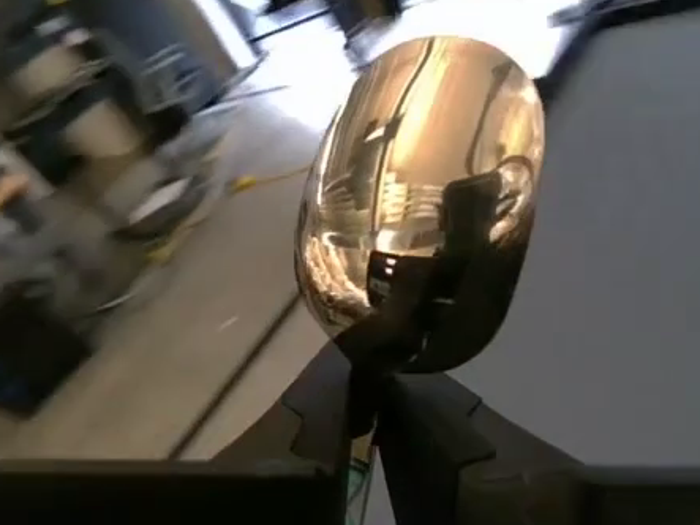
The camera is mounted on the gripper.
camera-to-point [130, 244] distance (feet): 10.1
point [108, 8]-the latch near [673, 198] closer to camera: not found
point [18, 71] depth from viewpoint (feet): 10.5
